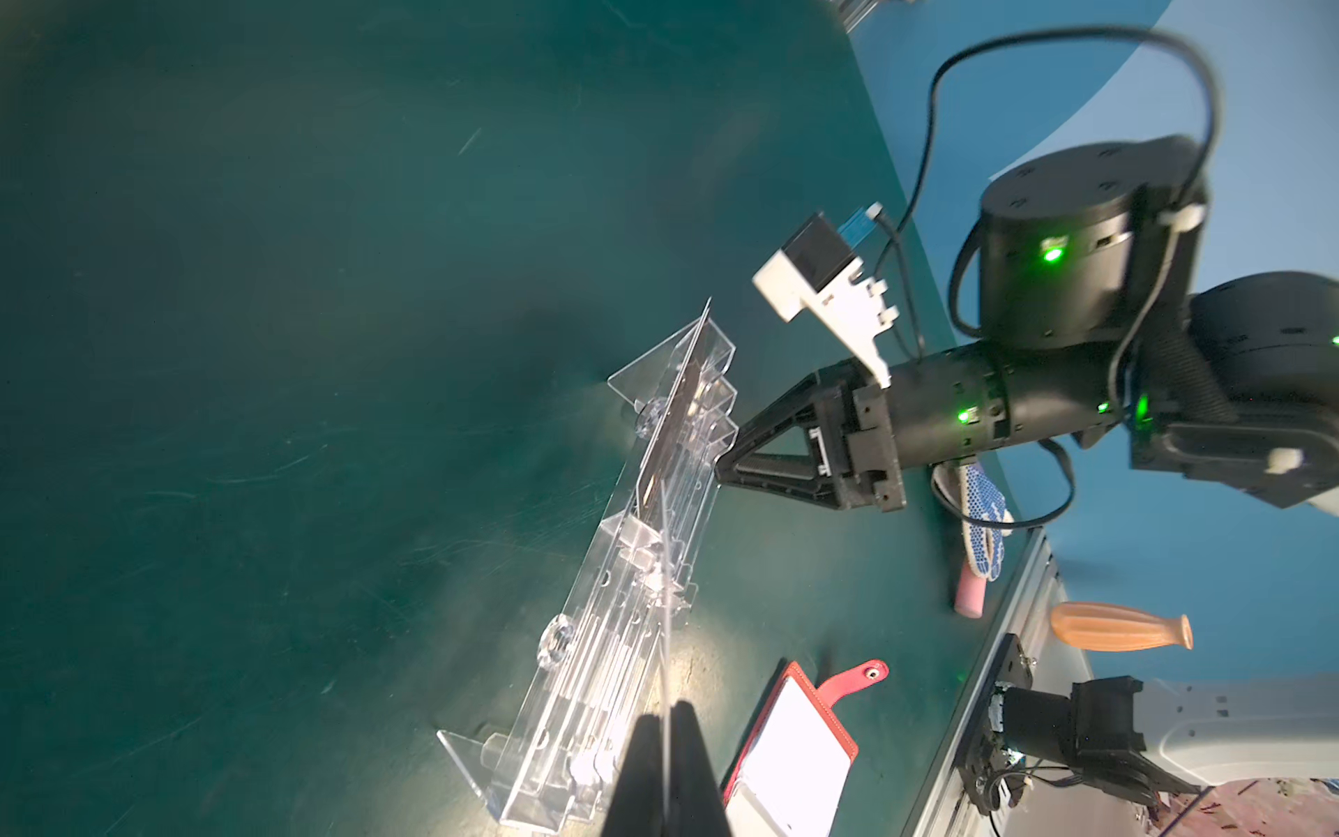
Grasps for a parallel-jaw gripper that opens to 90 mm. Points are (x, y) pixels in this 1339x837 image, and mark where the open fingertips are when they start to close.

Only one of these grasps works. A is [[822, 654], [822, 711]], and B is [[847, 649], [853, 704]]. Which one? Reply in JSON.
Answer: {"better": "B", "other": "misses"}

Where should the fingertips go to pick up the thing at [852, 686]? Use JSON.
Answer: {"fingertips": [[854, 647], [860, 700]]}

